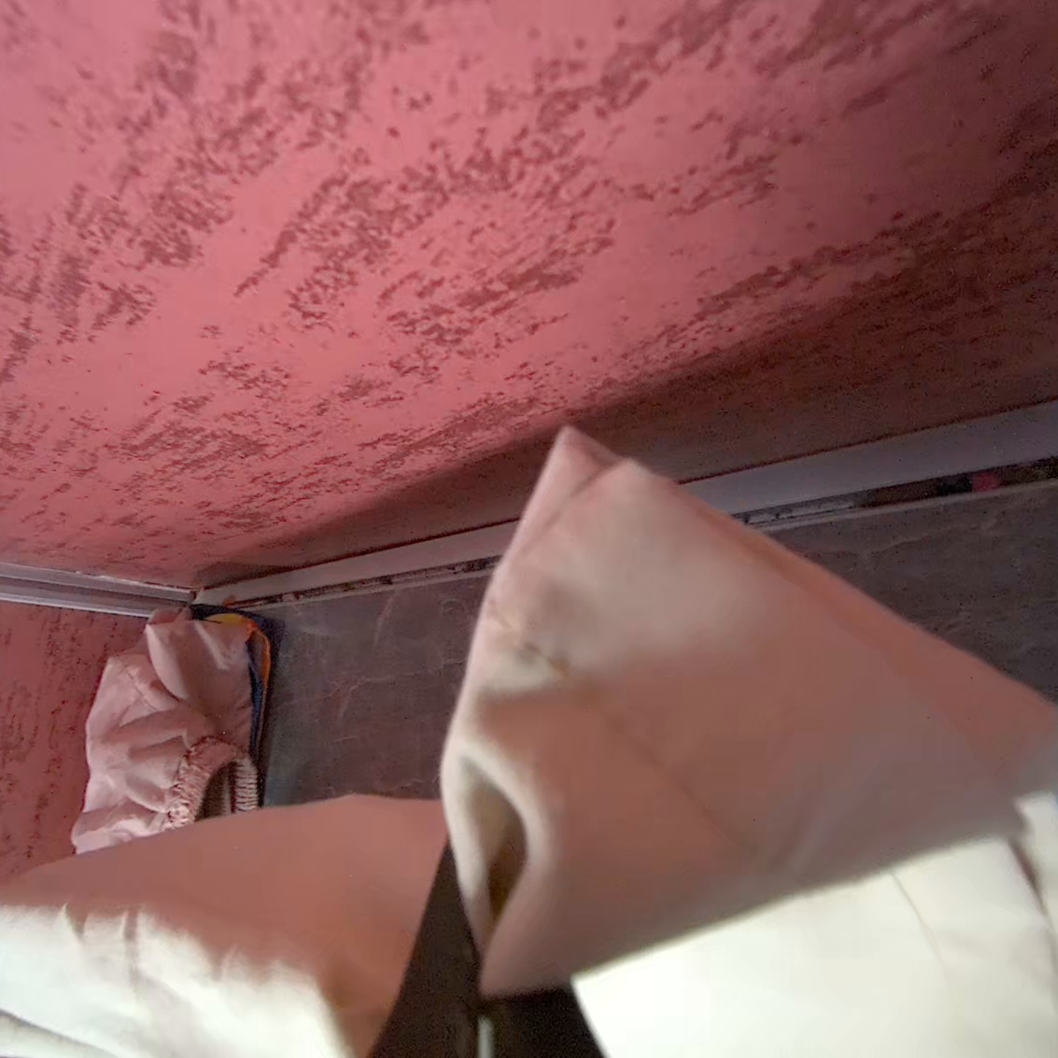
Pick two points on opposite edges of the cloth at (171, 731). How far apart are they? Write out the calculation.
True span ≈ 16.9 cm
Edges: (85, 731), (252, 732)
Apparent span = √((252 - 85)² + (732 - 731)²) = 167 px
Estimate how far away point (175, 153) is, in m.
0.131
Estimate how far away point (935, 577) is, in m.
0.238
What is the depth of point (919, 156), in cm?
12.9
